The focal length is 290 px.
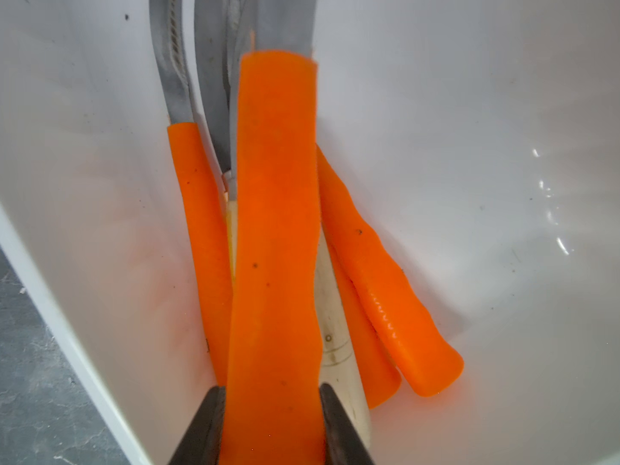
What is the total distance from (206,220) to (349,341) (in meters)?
0.091

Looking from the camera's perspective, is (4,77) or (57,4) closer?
(4,77)

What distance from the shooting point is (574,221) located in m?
0.179

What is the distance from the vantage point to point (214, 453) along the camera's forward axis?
6.7 centimetres

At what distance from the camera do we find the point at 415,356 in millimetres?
162

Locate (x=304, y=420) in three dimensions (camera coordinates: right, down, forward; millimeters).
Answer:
(-2, 40, 66)

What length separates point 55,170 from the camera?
0.100 metres

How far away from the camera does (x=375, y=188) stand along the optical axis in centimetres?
17.0

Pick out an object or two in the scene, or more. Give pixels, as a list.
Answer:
- orange-handled sickle [275, 249]

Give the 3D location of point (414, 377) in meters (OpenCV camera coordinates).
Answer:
(0.055, 0.073, 0.164)

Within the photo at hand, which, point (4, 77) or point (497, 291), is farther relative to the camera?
point (497, 291)

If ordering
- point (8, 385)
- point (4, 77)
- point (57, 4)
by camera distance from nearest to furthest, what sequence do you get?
point (4, 77) < point (57, 4) < point (8, 385)

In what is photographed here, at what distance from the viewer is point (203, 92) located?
132 millimetres

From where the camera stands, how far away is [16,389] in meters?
0.149

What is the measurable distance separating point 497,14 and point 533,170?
0.259 feet

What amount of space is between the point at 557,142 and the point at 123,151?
227mm

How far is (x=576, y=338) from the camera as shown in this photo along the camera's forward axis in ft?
0.546

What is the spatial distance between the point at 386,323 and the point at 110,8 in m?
0.205
